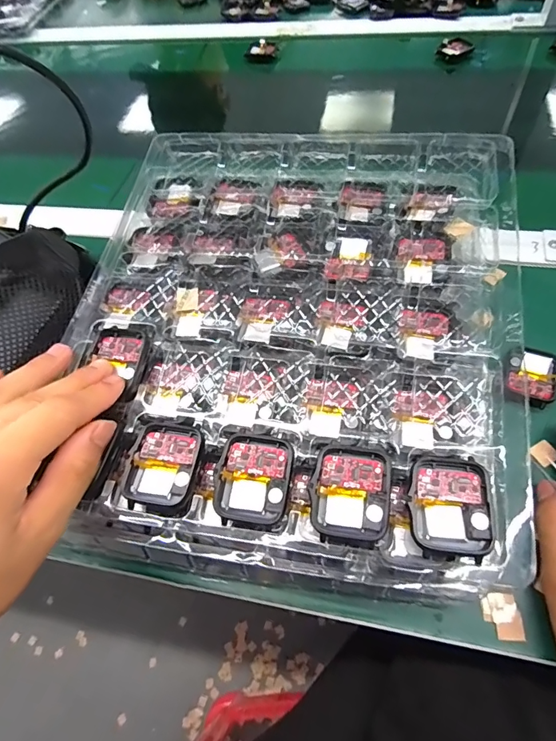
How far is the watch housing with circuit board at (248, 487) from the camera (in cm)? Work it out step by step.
Endpoints: (253, 437), (253, 527)
Actual span: about 4.7 cm
Apparent span = 527 - 437 = 90 px
Focal length: about 420 px
Distance = focal length * actual span / apparent span = 420 * 4.7 / 90 = 21.9 cm
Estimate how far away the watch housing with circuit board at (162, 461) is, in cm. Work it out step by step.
Endpoints: (174, 426), (153, 506)
Actual span: about 4.4 cm
Apparent span = sqrt((174 - 153)^2 + (506 - 426)^2) = 83 px
Distance = focal length * actual span / apparent span = 420 * 4.4 / 83 = 22.3 cm
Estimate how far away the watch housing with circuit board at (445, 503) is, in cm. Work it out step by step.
Endpoints: (450, 459), (450, 557)
Actual span: about 4.7 cm
Apparent span = 557 - 459 = 98 px
Distance = focal length * actual span / apparent span = 420 * 4.7 / 98 = 20.1 cm
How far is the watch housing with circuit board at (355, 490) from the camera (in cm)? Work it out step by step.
Endpoints: (350, 449), (350, 542)
Actual span: about 4.6 cm
Apparent span = 542 - 449 = 93 px
Distance = focal length * actual span / apparent span = 420 * 4.6 / 93 = 20.8 cm
